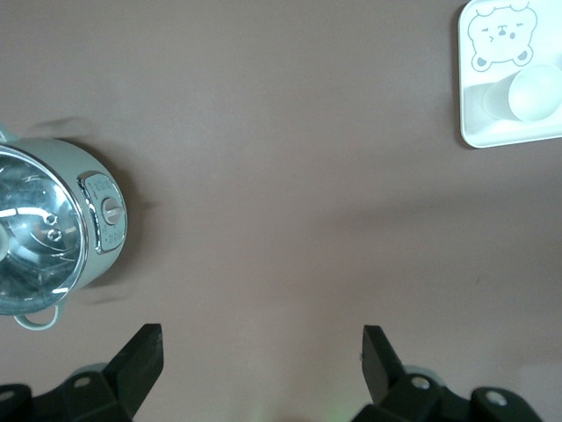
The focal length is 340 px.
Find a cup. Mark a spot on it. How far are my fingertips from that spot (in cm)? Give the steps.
Where the fingertips would meet: pixel (262, 343), depth: about 16.4 cm
Cup: pixel (528, 96), depth: about 46.3 cm
Forward = object depth - fingertip depth = 46.3 - 16.4 = 29.9 cm
Right of the fingertips: about 34.6 cm
Down from the fingertips: about -22.5 cm
Total distance = sqrt(forward^2 + right^2 + down^2) = sqrt(29.9^2 + 34.6^2 + (-22.5)^2) = 51.0 cm
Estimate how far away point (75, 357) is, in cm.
64.7
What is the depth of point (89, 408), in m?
0.088
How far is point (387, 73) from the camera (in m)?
0.532
